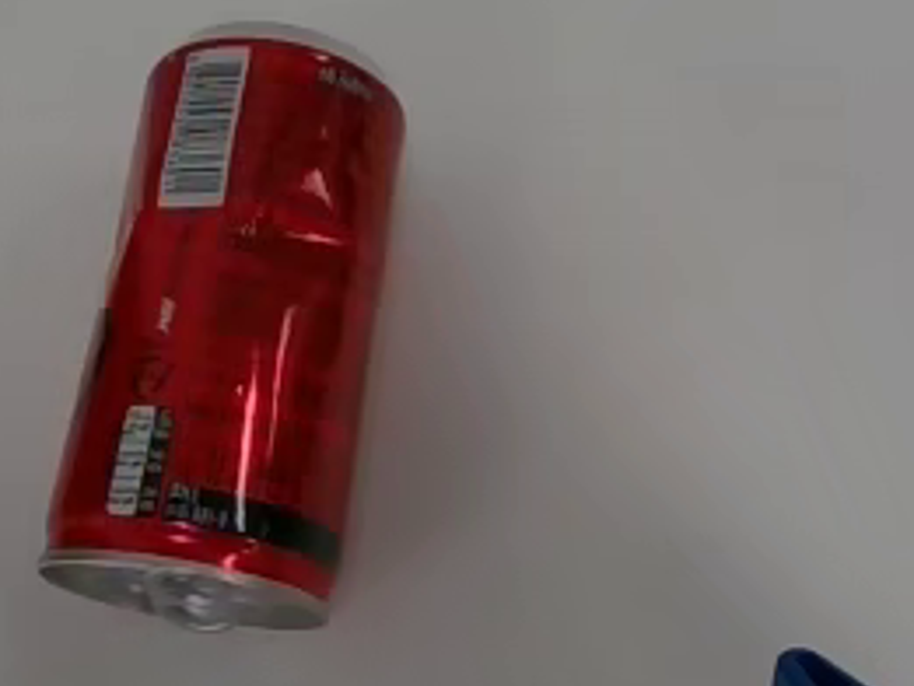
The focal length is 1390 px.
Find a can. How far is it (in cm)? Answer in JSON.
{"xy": [222, 327], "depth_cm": 23.4}
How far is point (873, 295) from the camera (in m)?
0.258
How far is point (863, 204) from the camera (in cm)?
26.5
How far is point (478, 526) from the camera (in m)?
0.261
